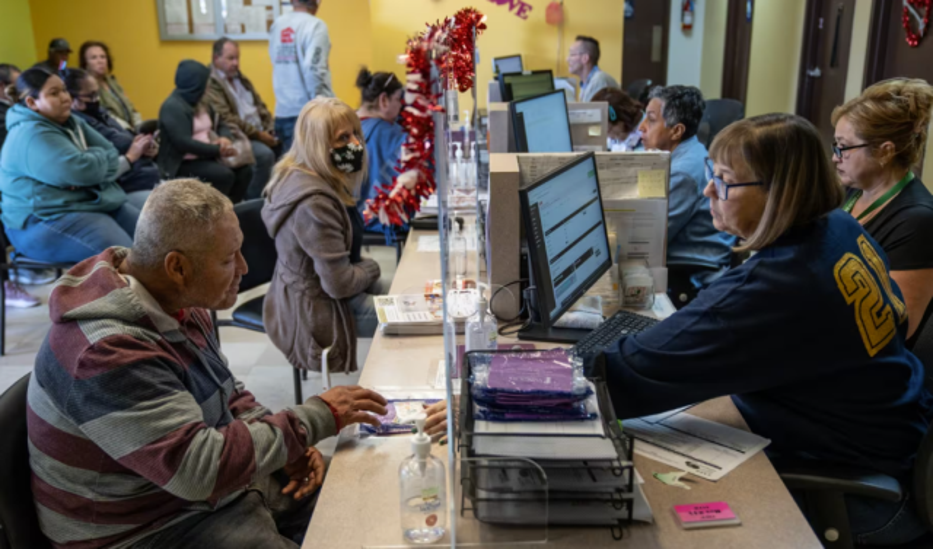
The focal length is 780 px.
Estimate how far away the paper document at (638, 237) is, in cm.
230.3
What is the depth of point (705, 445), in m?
1.477
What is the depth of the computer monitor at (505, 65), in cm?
660.9
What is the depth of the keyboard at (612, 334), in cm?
197.1
